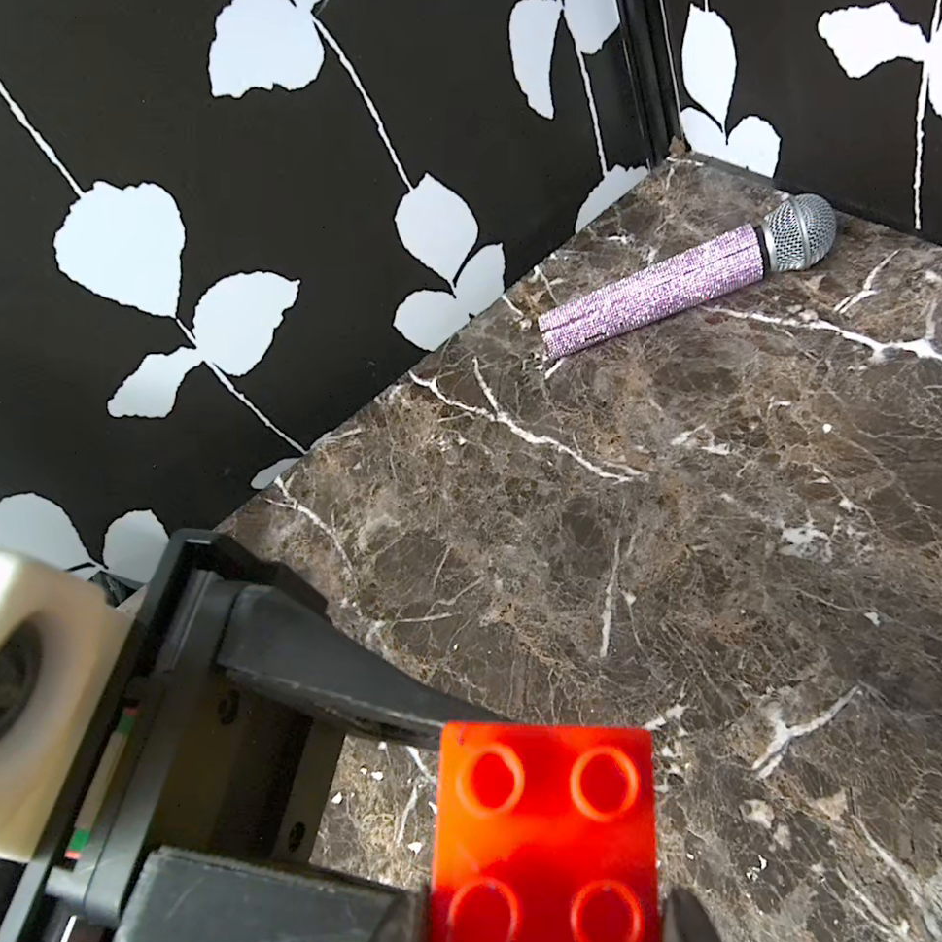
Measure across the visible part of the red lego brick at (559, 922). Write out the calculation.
Physical size ≈ 3.1 cm
Endpoints: (430, 920), (658, 925)
Apparent size = sqrt((658 - 430)^2 + (925 - 920)^2) = 228 px
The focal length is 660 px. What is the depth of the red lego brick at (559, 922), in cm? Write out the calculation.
Depth = focal length * physical size / apparent size = 660 * 3.1 / 228 = 9.0 cm
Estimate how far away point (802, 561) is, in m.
0.400
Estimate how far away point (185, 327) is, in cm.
57.7
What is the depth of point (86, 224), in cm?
50.2
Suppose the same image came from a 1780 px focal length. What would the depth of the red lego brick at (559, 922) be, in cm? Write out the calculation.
Depth = focal length * physical size / apparent size = 1780 * 3.1 / 228 = 24.2 cm
